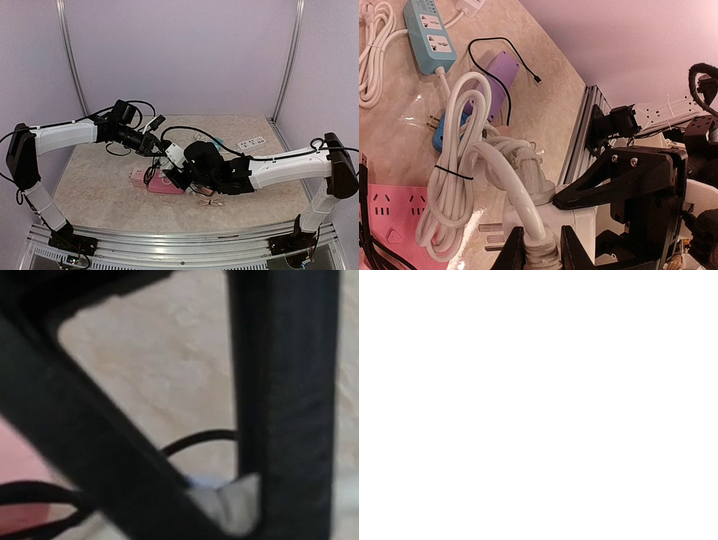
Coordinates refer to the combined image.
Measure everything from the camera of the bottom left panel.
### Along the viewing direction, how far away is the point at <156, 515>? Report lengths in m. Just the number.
0.083

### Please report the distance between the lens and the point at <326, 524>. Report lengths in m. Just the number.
0.086

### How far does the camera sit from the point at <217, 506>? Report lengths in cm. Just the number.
9.3

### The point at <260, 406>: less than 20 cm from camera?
Yes.

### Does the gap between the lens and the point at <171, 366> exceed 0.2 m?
Yes.

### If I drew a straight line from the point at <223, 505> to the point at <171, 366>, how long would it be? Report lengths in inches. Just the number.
12.4

